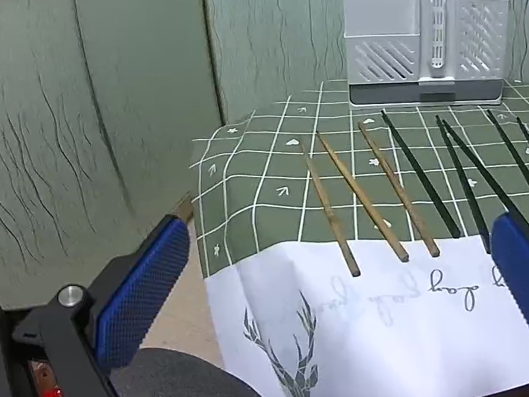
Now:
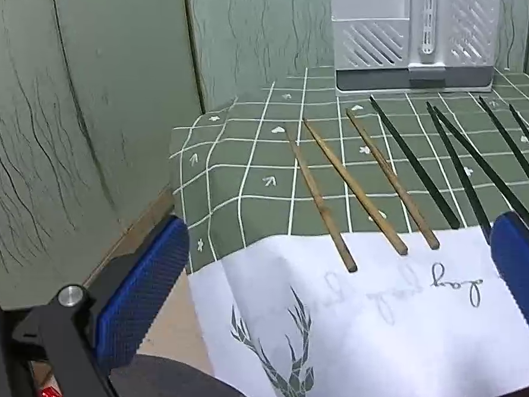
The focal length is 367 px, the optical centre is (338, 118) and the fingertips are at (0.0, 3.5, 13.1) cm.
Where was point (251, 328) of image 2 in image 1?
[262, 329]
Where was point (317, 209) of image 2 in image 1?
[326, 218]
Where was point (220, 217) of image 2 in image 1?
[235, 224]
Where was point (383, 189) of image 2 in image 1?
[389, 200]
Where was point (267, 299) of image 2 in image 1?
[277, 301]
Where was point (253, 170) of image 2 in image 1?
[268, 181]
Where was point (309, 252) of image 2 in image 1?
[317, 257]
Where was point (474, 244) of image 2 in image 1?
[473, 252]
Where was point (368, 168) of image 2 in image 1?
[376, 179]
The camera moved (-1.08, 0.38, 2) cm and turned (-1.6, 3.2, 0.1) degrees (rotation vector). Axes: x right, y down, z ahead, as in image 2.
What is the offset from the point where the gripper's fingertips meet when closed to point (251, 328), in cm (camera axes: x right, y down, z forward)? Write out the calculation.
In image 1: (262, 329)
Lens distortion: too large to triangulate
Estimated depth ~ 26.7 cm
Right of the camera ~ -7.4 cm
Down from the camera ~ 17.8 cm
From the fingertips = (right, down, depth) - fingertips = (-7.4, 17.8, 26.7) - (0.0, 3.5, 13.1) = (-7.4, 14.3, 13.6) cm
Would the fingertips close on that exact spot? no
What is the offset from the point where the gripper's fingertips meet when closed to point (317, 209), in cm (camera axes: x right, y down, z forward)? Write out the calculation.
In image 1: (326, 218)
Lens distortion: small
Without the rotation = (326, 218) rotated by (1.6, -3.2, -0.1) degrees = (306, 207)
Disparity in x = 306 - 317 = -11 px
Pixels from centre = 306 - 338 = -32 px
Depth = (focal length * move right - pixels from centre * move ahead) / disparity = (367 * (-1.08) - (-32) * 2) / (-11) = (-396.36 - (-64)) / (-11) = -332.36 / (-11) = 30.2 cm
Right of the camera ~ -1.8 cm
Down from the camera ~ 7.7 cm
From the fingertips = (right, down, depth) - fingertips = (-1.8, 7.7, 30.2) - (0.0, 3.5, 13.1) = (-1.8, 4.2, 17.1) cm
Would the fingertips close on that exact spot? no
